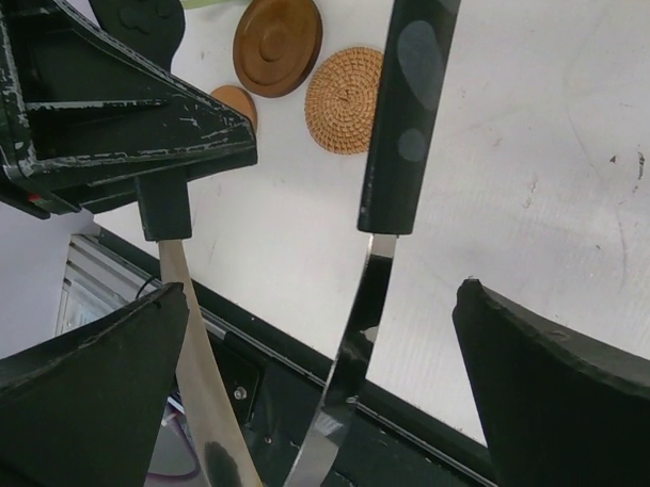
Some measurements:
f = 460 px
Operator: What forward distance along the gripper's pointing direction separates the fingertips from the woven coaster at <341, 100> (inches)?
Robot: Still 11.2 inches.
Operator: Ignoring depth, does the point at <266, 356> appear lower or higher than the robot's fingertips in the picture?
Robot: In the picture, the point at <266, 356> appears lower than the robot's fingertips.
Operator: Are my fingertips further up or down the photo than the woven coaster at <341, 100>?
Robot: In the photo, the fingertips appear further down.
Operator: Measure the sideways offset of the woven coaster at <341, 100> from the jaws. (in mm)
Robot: Roughly 17 millimeters right.
